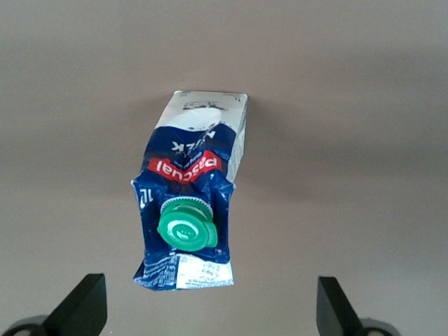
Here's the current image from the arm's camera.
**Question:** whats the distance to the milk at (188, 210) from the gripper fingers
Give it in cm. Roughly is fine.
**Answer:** 5

